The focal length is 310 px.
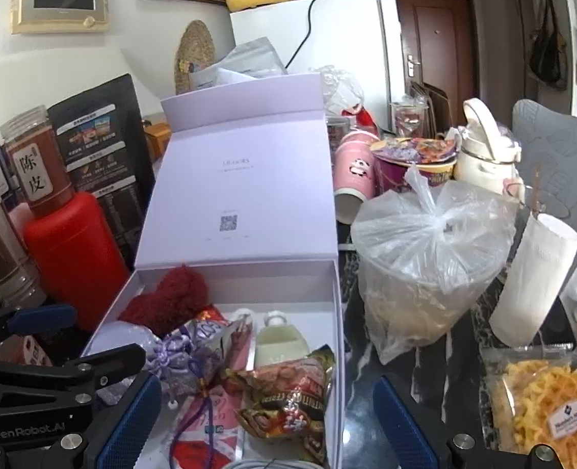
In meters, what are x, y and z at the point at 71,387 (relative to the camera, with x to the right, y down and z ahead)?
(-0.095, 0.063, 0.101)

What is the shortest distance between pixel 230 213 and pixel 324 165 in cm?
11.9

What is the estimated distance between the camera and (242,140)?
1.295ft

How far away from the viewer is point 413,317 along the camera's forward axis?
0.232 metres

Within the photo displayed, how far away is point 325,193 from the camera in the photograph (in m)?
0.332

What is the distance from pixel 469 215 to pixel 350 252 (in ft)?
0.603

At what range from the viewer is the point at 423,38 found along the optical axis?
2843mm

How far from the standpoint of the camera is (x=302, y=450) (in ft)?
0.563

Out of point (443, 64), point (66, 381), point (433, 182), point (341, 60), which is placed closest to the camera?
point (66, 381)

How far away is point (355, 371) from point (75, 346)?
1.060ft

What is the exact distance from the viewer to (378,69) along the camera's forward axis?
827 mm

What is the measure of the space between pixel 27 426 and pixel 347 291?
317mm

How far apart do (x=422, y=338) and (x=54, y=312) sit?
0.295 m

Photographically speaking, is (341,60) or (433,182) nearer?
(433,182)

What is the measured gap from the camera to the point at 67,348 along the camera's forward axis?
293 mm

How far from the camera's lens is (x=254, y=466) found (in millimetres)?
175

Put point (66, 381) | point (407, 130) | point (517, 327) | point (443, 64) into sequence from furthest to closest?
point (443, 64)
point (407, 130)
point (517, 327)
point (66, 381)

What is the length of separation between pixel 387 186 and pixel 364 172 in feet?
0.158

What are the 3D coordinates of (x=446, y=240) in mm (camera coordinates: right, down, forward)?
(128, 1, 234)

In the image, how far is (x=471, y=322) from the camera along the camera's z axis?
278 mm

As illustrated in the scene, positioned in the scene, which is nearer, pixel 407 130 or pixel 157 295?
pixel 157 295

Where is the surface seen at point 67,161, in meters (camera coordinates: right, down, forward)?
(-0.282, -0.108, 0.329)

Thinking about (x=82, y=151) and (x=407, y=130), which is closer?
(x=82, y=151)
